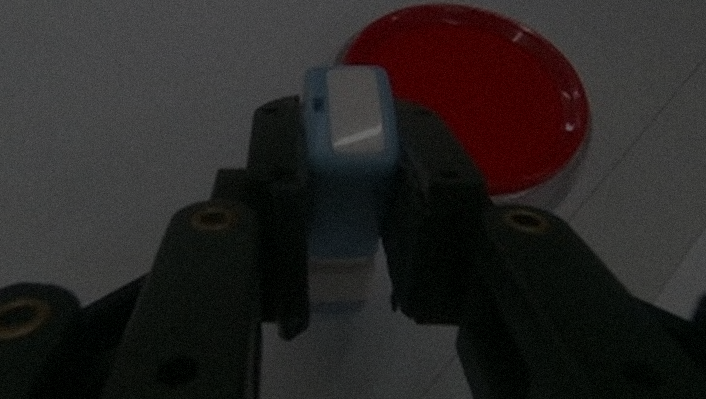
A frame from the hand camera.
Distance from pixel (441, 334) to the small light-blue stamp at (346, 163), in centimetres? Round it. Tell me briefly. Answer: My estimate is 6 cm.
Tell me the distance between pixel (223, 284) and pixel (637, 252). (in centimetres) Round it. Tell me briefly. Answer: It comes to 13 cm.
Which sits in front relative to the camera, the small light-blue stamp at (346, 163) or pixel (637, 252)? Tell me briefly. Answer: I'd say the small light-blue stamp at (346, 163).
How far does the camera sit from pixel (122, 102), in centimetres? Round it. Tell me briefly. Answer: I'd say 16 cm.
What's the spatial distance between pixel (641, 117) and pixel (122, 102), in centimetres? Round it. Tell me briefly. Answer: About 17 cm, straight-line.
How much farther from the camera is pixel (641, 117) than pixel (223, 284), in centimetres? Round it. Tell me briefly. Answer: 12 cm, approximately.
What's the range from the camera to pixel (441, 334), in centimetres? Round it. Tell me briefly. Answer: 13 cm from the camera.
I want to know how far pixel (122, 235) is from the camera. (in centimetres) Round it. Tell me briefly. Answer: It's roughly 14 cm from the lens.
